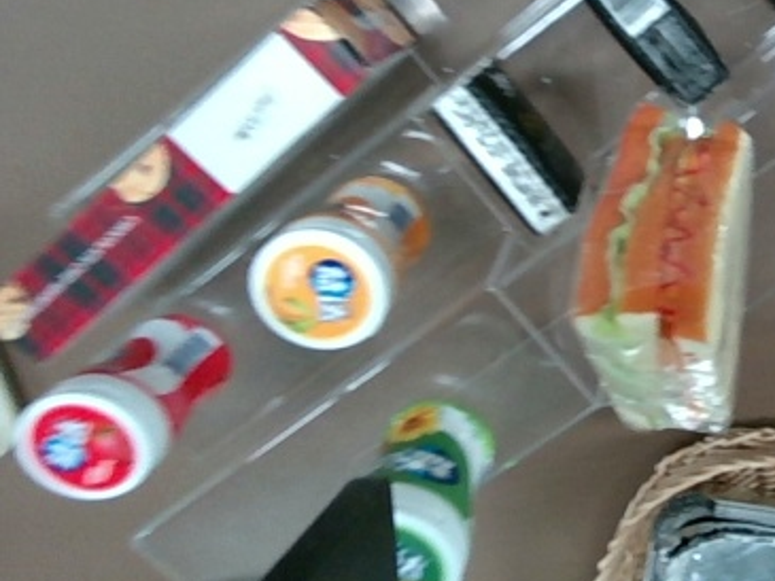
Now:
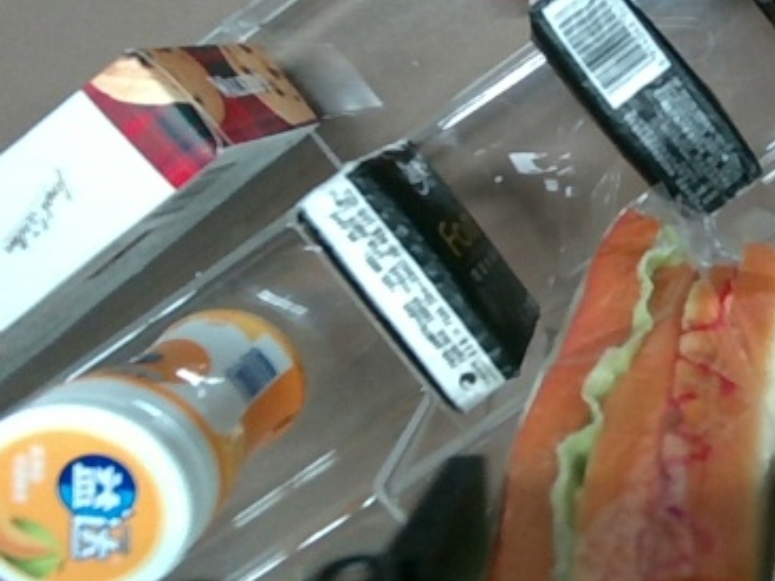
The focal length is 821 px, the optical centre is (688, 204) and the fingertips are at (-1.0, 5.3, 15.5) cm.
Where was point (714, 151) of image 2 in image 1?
[698, 63]
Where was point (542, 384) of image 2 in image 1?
[598, 205]
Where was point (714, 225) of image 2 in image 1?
[698, 111]
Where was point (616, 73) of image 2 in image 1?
[633, 14]
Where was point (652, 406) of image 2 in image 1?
[660, 214]
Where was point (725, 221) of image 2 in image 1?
[705, 107]
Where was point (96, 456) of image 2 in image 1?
[330, 261]
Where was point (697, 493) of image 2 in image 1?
[685, 253]
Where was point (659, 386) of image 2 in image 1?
[663, 204]
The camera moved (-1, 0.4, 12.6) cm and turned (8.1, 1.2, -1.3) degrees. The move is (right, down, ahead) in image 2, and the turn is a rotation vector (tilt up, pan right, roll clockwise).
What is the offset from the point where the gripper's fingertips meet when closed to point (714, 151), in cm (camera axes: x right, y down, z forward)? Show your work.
Match in image 1: (698, 63)
Lens distortion: small, but the shift is too small to rely on once the turn is undone
Estimated depth ≈ 22.3 cm
Right of the camera = (x − centre x) × depth ÷ focal length = (714 − 688) × 22.3 ÷ 821 = 0.7 cm
Down from the camera = (y − centre y) × depth ÷ focal length = (151 − 204) × 22.3 ÷ 821 = -1.4 cm
Offset = (right, down, depth) − fingertips = (0.7, -1.4, 22.3) − (-1.0, 5.3, 15.5) = (1.7, -6.7, 6.8) cm
Between the fingers? no
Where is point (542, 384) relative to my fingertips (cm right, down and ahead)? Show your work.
Match in image 1: (598, 205)
Lens distortion: small
Corrected for the turn = (598, 205) rotated by (-8.1, -1.2, 1.3) degrees = (578, 320)
Disparity in y = 320 − 384 = -64 px
Pixels from centre = 320 − 204 = 116 px
Depth = (focal length × move down − pixels from centre × move ahead) ÷ disparity = (821 × 0.4 − 116 × 12.6) ÷ (-64) = (328.4 − 1461.6) ÷ (-64) = -1133.2 ÷ (-64) = 17.7 cm
Right of the camera = (x − centre x) × depth ÷ focal length = (542 − 688) × 17.7 ÷ 821 = -3.1 cm
Down from the camera = (y − centre y) × depth ÷ focal length = (384 − 204) × 17.7 ÷ 821 = 3.9 cm
Offset = (right, down, depth) − fingertips = (-3.1, 3.9, 17.7) − (-1.0, 5.3, 15.5) = (-2.1, -1.4, 2.2) cm
Between the fingers? no
